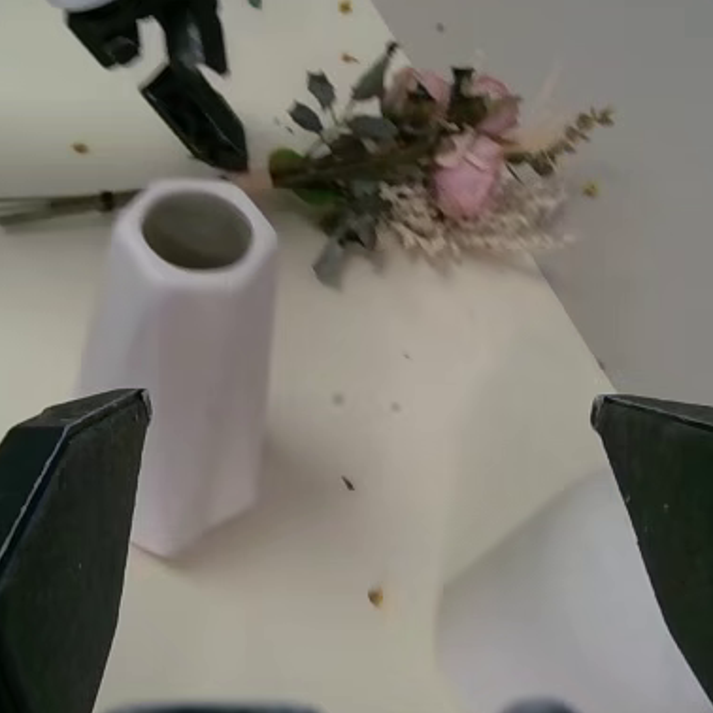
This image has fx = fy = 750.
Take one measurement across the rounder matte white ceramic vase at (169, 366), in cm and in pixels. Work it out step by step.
Physical span ≈ 6.0 cm
Edges: (83, 359), (267, 374)
Span in the image = √((267 − 83)² + (374 − 359)²) = 185 px
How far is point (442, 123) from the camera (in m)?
0.427
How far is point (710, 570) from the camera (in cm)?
7.8
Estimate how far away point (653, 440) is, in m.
0.090
